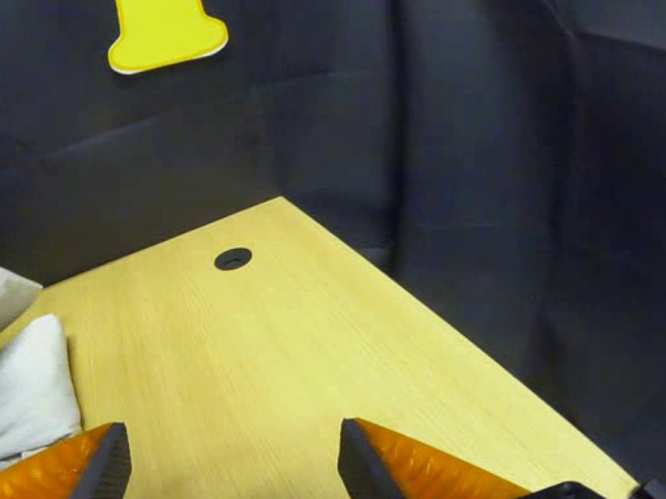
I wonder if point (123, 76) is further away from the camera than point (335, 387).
yes

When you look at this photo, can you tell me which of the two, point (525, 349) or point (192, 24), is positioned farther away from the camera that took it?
Point (525, 349) lies farther out.

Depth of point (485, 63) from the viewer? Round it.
The camera is 51cm from point (485, 63).

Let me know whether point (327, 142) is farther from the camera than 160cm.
no

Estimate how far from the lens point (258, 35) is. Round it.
Around 52cm.

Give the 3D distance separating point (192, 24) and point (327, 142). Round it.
About 30cm apart.

